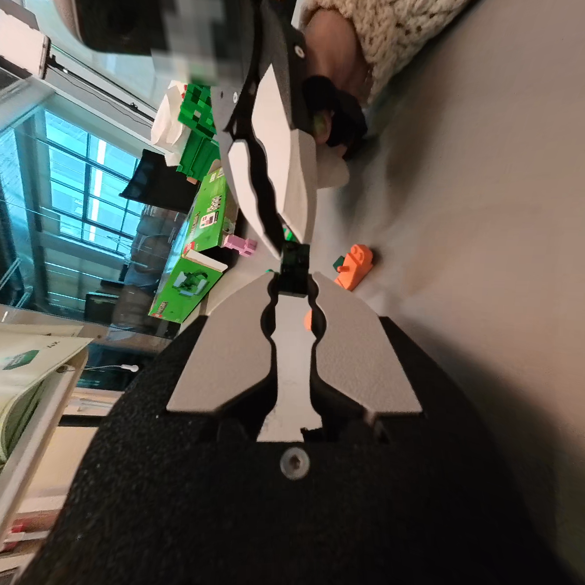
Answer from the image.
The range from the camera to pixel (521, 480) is 78 millimetres.
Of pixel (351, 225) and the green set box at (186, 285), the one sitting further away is the green set box at (186, 285).
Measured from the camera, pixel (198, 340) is 84 millimetres away.
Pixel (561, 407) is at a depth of 76 millimetres.
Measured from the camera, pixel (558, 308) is 84 millimetres away.
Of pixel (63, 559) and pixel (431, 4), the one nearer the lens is pixel (63, 559).
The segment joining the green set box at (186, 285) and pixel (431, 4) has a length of 452 millimetres.
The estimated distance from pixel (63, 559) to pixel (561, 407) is 127 millimetres.
